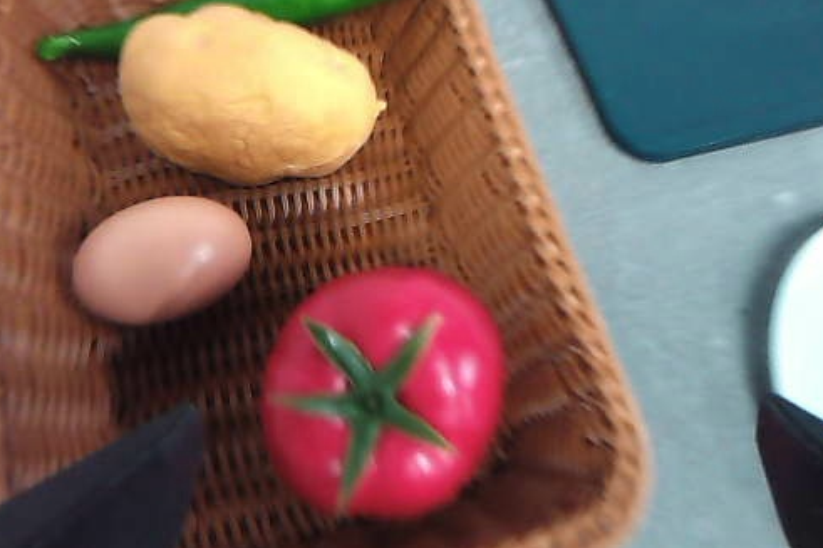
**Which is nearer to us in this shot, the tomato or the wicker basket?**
The tomato.

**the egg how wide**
4.2 cm.

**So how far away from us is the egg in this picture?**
26.2 cm.

